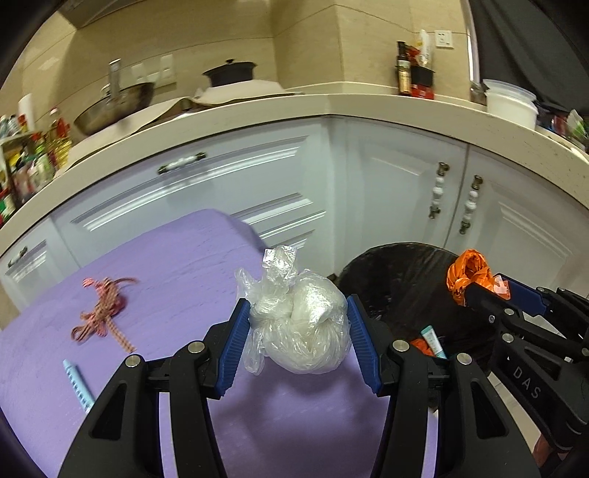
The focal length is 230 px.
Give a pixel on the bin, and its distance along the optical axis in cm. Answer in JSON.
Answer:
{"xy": [397, 280], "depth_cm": 39.1}

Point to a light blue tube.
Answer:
[77, 380]

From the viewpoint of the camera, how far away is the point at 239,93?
51.8 cm

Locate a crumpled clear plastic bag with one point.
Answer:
[298,323]

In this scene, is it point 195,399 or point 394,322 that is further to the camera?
point 394,322

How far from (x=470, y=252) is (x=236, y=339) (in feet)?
0.577

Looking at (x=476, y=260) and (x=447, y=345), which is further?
(x=447, y=345)

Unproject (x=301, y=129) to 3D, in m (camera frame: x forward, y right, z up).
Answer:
(0.545, 0.009, 0.313)

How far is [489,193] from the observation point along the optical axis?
28.1 cm

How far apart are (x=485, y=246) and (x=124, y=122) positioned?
89.5 centimetres

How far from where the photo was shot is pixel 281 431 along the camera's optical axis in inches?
4.47

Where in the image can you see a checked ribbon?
[102,310]

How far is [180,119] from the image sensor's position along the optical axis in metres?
0.375

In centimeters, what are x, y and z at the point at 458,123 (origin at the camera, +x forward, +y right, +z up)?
(25.7, 26.3, 20.3)

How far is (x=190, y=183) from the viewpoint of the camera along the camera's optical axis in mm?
482

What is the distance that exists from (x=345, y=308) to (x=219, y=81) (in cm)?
80.5

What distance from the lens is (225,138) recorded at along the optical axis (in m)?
0.460

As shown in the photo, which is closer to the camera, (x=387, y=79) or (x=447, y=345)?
(x=447, y=345)

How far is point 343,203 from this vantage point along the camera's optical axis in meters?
0.702

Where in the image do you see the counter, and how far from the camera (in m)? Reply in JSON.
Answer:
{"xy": [258, 109], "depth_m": 0.449}

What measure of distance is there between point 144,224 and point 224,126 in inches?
11.95

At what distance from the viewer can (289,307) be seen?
10.5cm

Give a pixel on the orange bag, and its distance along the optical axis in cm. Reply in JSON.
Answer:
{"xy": [467, 270], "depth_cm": 14.7}
